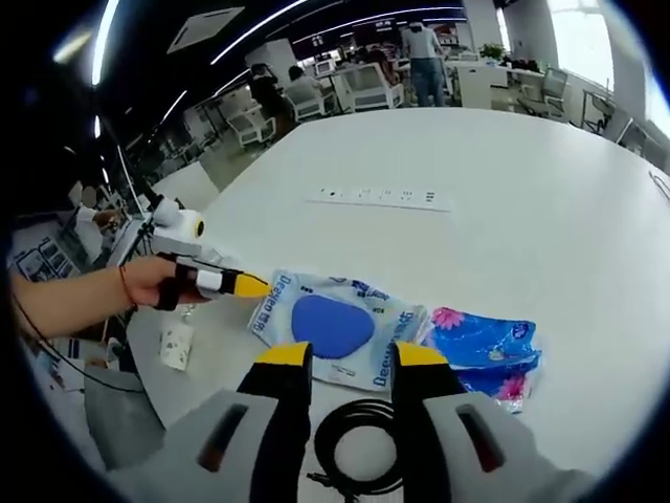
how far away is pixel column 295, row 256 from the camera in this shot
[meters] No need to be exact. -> 0.36m
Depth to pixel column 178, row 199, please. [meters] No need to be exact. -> 1.59m
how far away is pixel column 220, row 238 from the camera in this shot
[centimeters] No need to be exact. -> 49cm
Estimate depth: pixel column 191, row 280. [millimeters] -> 224mm
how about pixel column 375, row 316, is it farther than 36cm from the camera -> no
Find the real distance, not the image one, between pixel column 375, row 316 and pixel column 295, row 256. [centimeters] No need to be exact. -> 18cm
